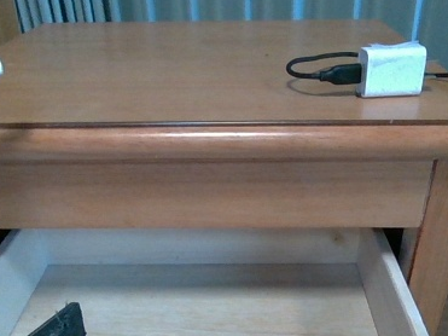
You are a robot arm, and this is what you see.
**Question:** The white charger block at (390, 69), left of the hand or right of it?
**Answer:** Right, no doubt.

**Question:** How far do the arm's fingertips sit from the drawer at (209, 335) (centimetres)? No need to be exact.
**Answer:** It measures 34 centimetres.

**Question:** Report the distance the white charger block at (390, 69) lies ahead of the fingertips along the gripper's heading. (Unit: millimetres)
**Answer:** Roughly 287 millimetres ahead of the tips.

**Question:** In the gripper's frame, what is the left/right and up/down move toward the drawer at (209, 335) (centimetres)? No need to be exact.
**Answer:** It's 3 centimetres to the left and 24 centimetres down in the gripper's frame.

